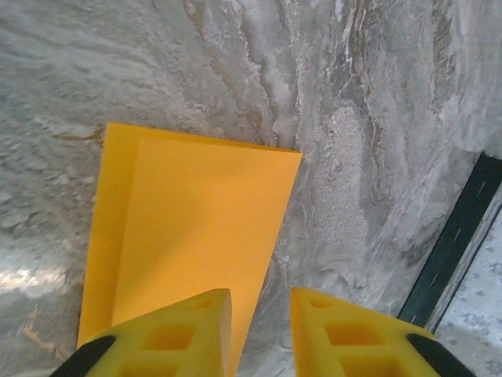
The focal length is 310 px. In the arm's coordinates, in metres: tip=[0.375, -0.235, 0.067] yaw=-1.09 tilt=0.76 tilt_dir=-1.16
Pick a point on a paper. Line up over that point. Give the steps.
Paper: pixel (190, 207)
Spot straight below the gripper: (189, 245)
Gap right in the picture ≈ 0.002 m
Gap up in the picture ≈ 0.016 m
Picture right, in the arm's axes = (cos(yaw), sin(yaw)) = (cos(-1.09), sin(-1.09)) = (0.462, -0.887)
Picture up, in the arm's axes = (-sin(yaw), cos(yaw)) = (0.887, 0.462)
Move = gap right × picture right + gap up × picture up = 0.002 × (0.462, -0.887) + 0.016 × (0.887, 0.462) = (0.015, 0.006) m
Target = tip + move = (0.375, -0.235) + (0.015, 0.006) = (0.390, -0.229) m
Length of the move = √(0.015² + 0.006²) = 0.016 m
Lined up to begin with (within 0.02 m)? 0.016 < 0.02, so yes
